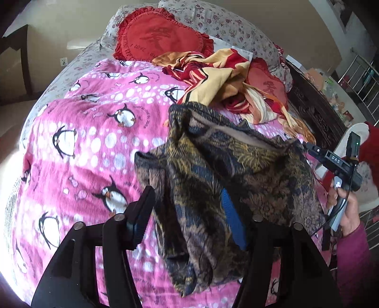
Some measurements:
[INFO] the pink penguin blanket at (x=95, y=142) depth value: 18 cm.
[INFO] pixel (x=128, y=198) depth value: 18 cm.
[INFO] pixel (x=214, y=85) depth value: 25 cm.
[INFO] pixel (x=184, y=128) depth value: 19 cm.
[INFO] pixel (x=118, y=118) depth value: 21 cm.
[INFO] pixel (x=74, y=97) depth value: 22 cm.
